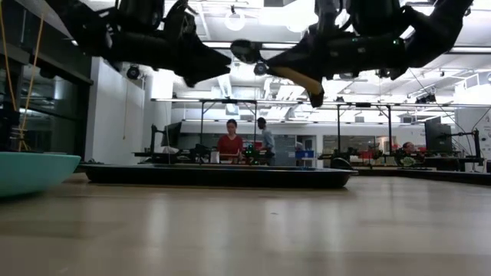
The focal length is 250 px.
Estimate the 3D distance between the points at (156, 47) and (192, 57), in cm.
6.9
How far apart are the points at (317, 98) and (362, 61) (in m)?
0.091
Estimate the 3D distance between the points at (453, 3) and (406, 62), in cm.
11.6
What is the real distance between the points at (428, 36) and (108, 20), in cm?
50.0
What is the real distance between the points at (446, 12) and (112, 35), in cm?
57.0
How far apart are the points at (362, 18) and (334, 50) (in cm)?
7.8
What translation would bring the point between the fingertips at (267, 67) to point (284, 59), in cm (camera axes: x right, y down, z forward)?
2.5, -0.7, -1.8
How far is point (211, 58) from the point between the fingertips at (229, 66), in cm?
4.3
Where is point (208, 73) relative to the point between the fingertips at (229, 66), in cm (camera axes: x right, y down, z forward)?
-4.3, 0.8, 1.8
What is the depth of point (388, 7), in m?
0.384
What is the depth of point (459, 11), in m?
0.382
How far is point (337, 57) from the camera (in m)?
0.383
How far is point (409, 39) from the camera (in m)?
0.393
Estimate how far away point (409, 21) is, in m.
0.368
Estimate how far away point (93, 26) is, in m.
0.412
